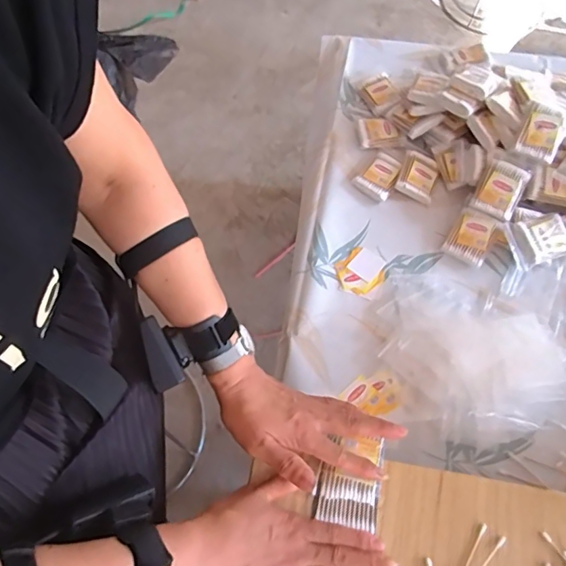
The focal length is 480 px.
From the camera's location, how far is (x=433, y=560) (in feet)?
1.49

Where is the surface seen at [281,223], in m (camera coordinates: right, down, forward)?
(-0.003, -0.159, 1.279)

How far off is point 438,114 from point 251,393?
1.644ft

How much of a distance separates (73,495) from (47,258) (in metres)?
0.23

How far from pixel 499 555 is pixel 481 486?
6.1 cm

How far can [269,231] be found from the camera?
126.3 centimetres

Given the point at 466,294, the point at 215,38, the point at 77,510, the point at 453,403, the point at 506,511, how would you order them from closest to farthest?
the point at 77,510 → the point at 506,511 → the point at 453,403 → the point at 466,294 → the point at 215,38

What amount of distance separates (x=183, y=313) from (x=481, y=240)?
0.44m

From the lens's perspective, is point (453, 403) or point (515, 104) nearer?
point (453, 403)

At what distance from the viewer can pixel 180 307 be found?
1.462ft

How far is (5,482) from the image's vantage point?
0.36 m

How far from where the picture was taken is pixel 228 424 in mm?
456

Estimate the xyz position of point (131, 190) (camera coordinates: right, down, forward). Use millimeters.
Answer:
(-128, -78, 407)

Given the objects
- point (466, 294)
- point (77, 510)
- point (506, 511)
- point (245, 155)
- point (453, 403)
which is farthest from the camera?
point (245, 155)

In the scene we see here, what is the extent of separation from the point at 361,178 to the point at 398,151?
0.08 m

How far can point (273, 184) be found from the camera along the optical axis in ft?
4.37

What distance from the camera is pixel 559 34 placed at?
1625mm

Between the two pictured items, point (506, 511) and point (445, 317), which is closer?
point (506, 511)

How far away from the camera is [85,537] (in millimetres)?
369

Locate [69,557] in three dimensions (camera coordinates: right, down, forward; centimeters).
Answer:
(-15.1, 19.4, 34.1)

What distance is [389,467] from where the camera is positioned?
495 mm

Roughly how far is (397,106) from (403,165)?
0.334 feet

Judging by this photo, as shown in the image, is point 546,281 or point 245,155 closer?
point 546,281
